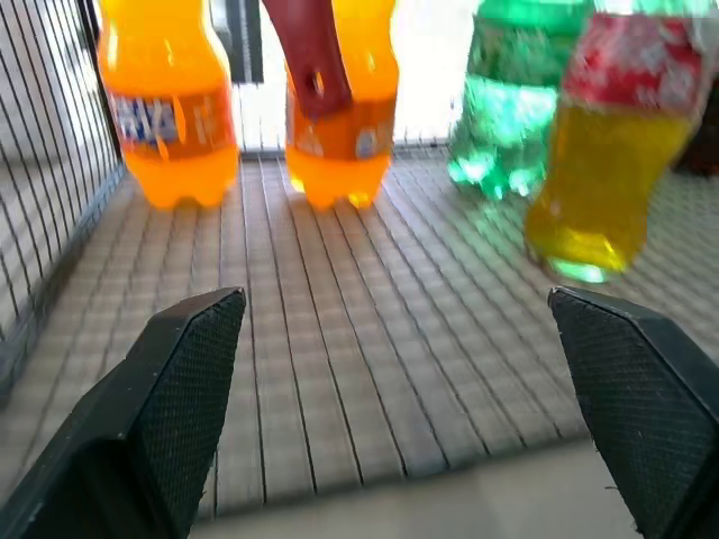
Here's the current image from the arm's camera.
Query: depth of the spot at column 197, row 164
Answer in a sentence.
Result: The camera is 23.8 centimetres from the spot at column 197, row 164.
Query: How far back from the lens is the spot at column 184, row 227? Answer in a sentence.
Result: It's roughly 23.6 centimetres from the lens.
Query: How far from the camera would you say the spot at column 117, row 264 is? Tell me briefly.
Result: About 20.2 centimetres from the camera.
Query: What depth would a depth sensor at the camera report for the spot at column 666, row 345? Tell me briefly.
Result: Depth: 6.8 centimetres.
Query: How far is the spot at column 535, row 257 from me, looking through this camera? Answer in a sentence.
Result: It's roughly 23.6 centimetres from the lens.
